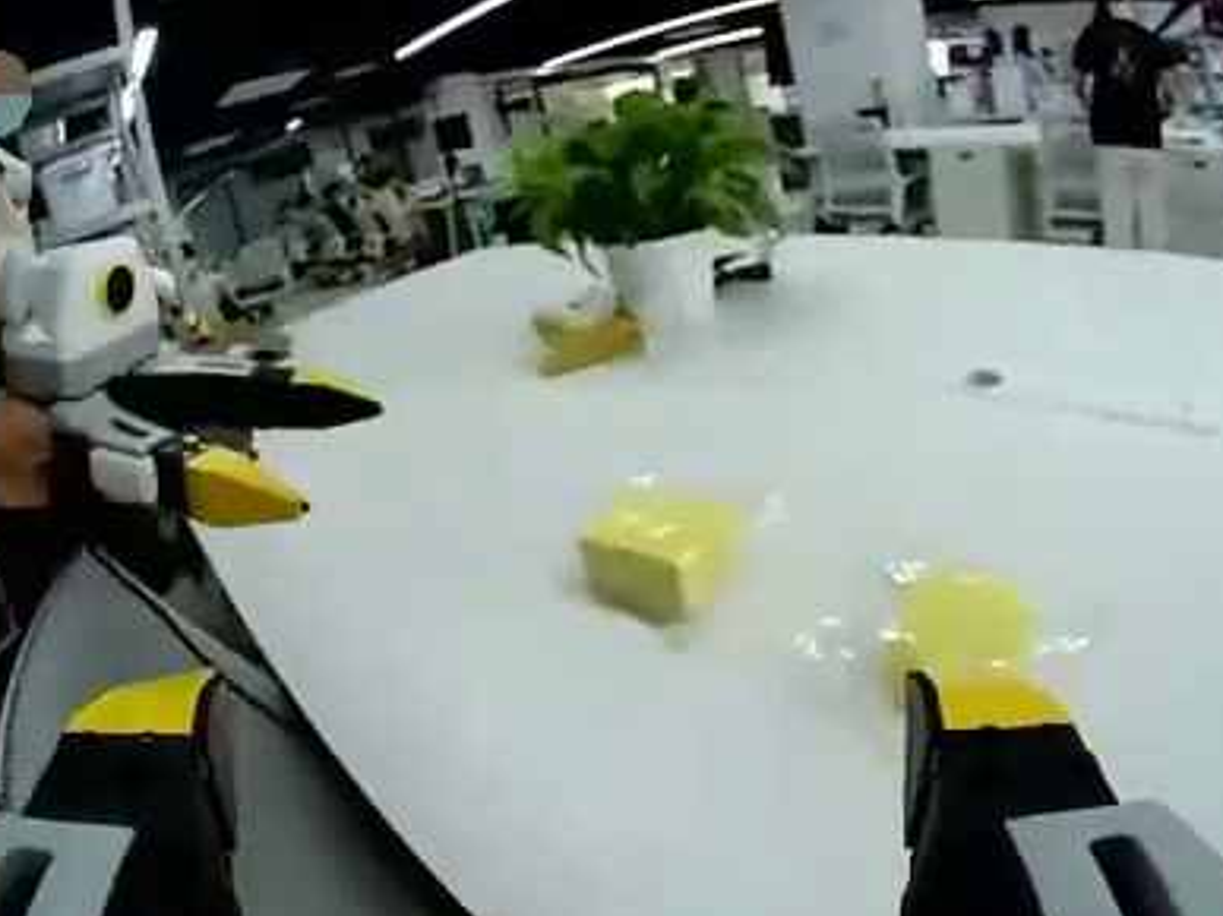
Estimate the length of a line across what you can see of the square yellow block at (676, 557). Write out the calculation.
Actual span: about 9.4 cm
Edge pixels: (586, 527), (727, 574)
Apparent span = sqrt((727 - 586)^2 + (574 - 527)^2) = 149 px
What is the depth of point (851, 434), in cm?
53.1
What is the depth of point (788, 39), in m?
4.604
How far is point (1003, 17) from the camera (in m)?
4.212
